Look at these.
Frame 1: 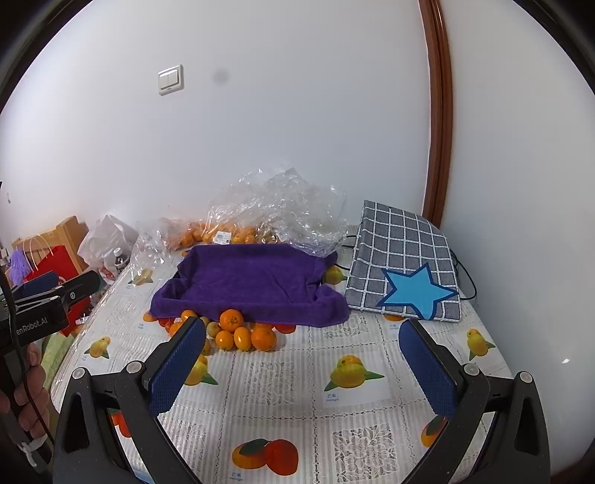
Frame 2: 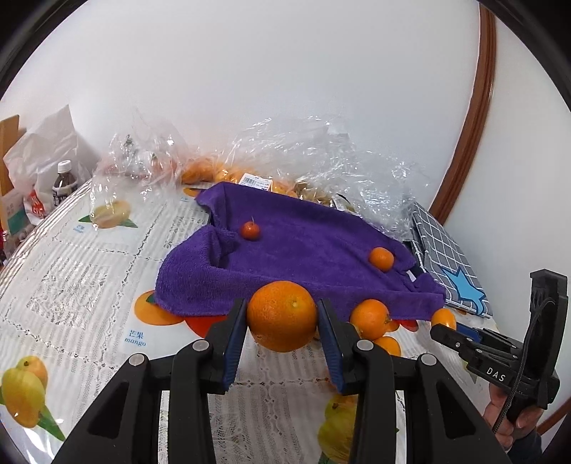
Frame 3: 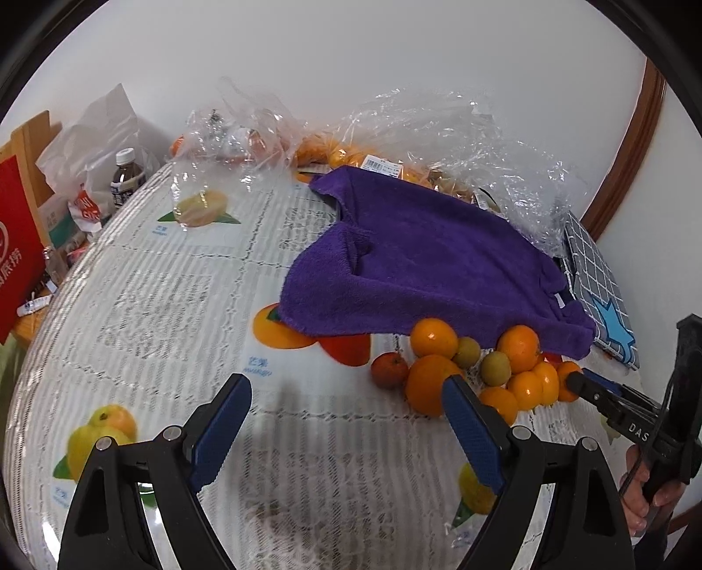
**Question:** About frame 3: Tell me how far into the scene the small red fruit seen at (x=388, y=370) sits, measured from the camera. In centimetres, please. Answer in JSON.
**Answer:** {"answer_cm": 16.4}

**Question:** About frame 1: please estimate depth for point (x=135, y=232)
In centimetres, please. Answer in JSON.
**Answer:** {"answer_cm": 73.5}

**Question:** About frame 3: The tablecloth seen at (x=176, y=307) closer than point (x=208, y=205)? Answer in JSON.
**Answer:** {"answer": true}

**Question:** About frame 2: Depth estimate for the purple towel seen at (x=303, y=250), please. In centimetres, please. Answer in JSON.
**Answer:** {"answer_cm": 29.8}

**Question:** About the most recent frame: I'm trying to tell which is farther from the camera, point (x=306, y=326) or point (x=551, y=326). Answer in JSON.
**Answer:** {"answer": "point (x=551, y=326)"}

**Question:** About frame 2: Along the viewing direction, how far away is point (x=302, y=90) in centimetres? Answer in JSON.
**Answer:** {"answer_cm": 40.4}

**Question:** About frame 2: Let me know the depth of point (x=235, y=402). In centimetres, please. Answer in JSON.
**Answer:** {"answer_cm": 11.9}

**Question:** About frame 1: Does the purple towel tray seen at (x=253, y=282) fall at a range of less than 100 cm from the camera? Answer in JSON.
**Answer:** {"answer": true}

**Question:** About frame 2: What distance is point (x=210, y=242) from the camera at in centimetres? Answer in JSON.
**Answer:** {"answer_cm": 19.6}

